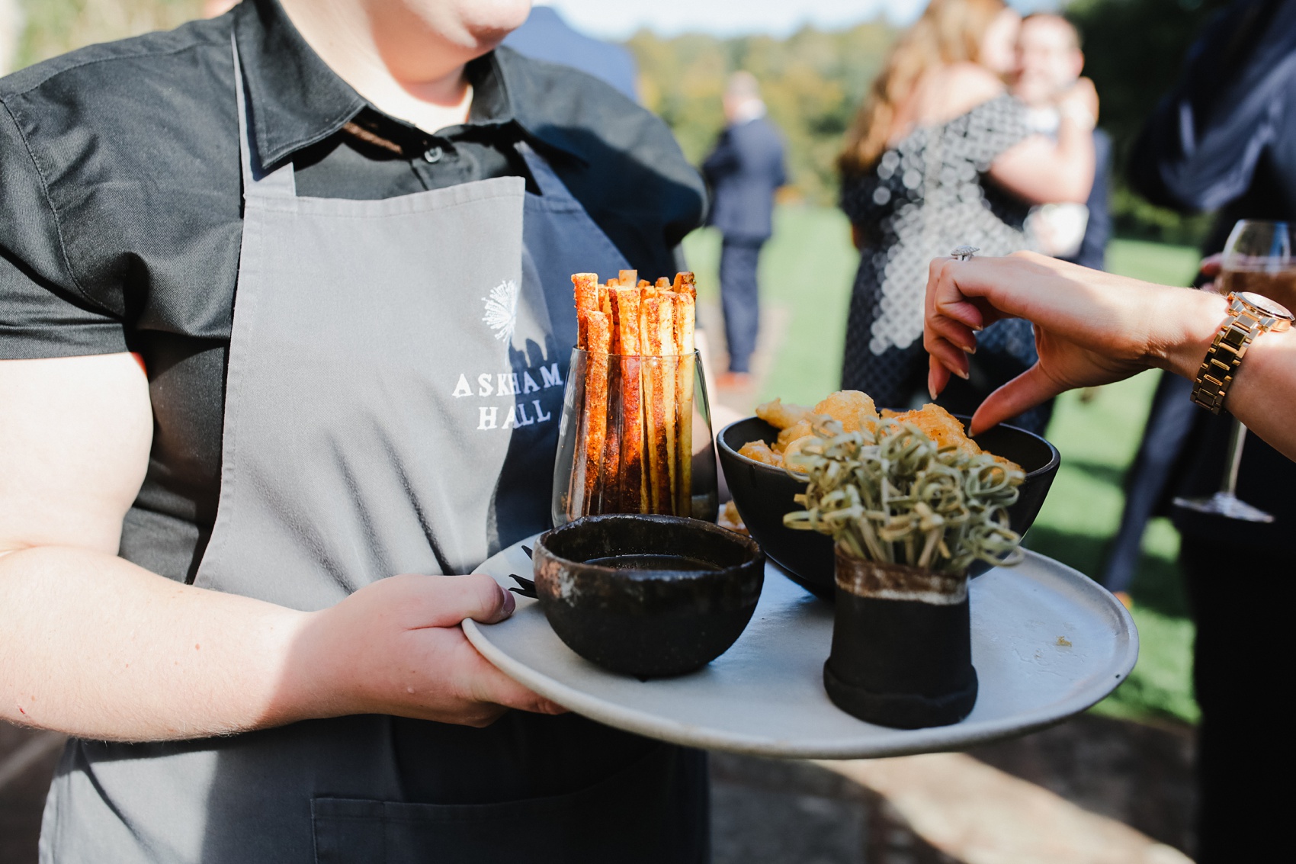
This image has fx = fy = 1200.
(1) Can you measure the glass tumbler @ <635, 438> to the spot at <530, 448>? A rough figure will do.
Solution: 8 cm
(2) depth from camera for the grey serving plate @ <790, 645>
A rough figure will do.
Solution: 59 cm
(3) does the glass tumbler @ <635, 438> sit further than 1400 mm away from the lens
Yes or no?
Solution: no
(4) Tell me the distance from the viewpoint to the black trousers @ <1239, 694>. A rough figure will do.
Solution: 99 cm
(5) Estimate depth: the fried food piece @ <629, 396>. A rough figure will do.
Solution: 64 cm
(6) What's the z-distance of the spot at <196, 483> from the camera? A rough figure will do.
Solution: 65 cm
